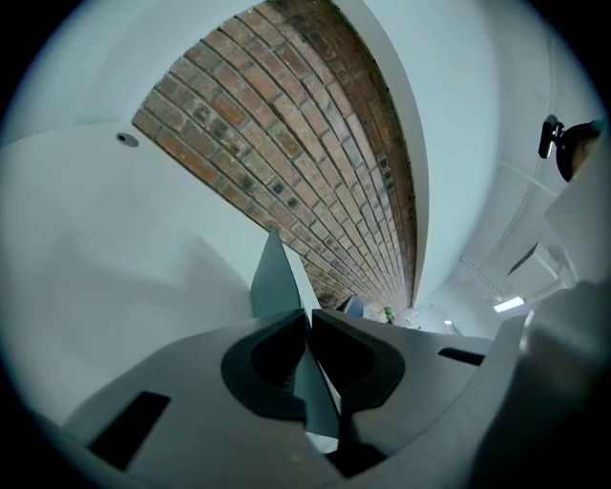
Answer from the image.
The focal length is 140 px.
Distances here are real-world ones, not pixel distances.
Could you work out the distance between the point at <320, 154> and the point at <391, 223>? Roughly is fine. 63 cm
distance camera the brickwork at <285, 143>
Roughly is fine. 40 cm
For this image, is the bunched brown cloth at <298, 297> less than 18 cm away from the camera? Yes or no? not visible
